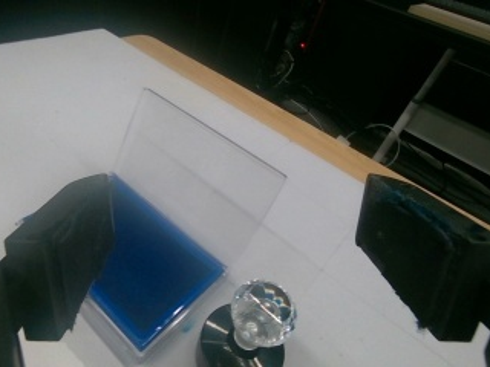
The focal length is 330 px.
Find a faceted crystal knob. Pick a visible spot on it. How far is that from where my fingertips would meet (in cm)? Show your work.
Where the fingertips would meet: at (235, 202), depth ≈ 11.2 cm
Faceted crystal knob: at (245, 328), depth ≈ 16.7 cm
Ahead = object depth − fingertip depth = 16.7 − 11.2 = 5.5 cm
Right of the fingertips ≈ 1.0 cm
Down from the fingertips ≈ 6.6 cm
Total distance = √(ahead² + right² + down²) = √(5.5² + 1.0² + 6.6²) = 8.6 cm
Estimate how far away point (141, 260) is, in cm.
24.1
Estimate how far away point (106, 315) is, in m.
0.208
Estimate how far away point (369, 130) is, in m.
1.692
